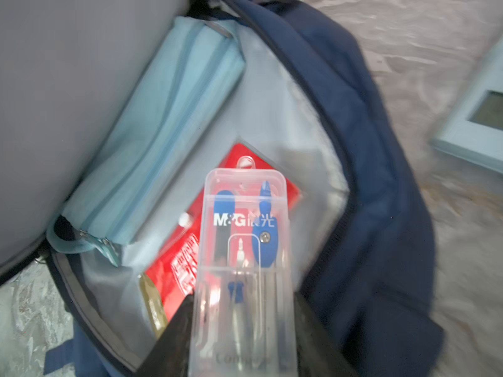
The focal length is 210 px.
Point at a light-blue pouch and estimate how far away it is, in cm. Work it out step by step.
Pixel: (194, 71)
Endpoints: (83, 251), (224, 20)
Size in the image = √((224 - 83)² + (251 - 20)²) = 271 px
Real size ≈ 24.3 cm
Depth = focal length × real size / size in the image = 210 × 24.3 / 271 = 18.8 cm
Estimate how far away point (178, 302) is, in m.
0.173
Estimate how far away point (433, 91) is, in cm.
15.8
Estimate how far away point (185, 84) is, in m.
0.174
